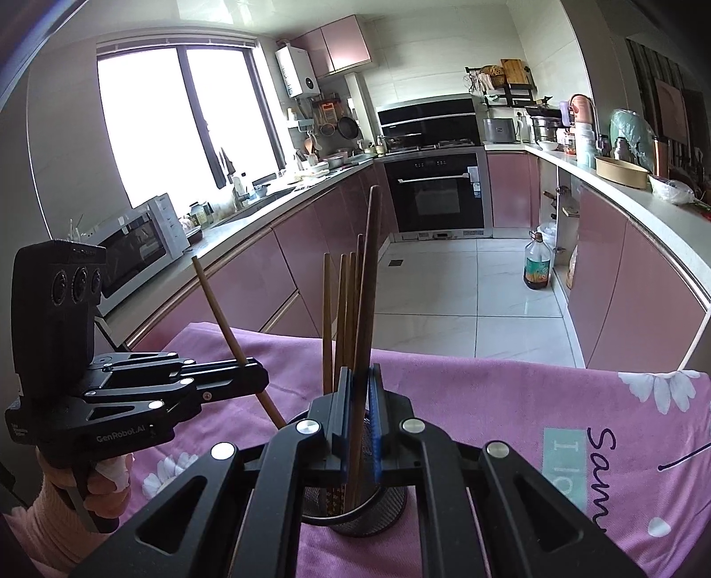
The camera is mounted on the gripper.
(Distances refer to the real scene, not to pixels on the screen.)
* **the point at column 286, row 361–the point at column 270, row 295 distance:** 71.6cm
* **depth at the point at column 441, row 216:** 209.2cm
* **depth reading for the point at column 501, row 284:** 152.9cm
* **measured distance the point at column 334, row 480 to the point at column 173, row 176:** 168.9cm
* **less depth (the point at column 270, row 295 vs the point at column 286, row 361):** the point at column 286, row 361
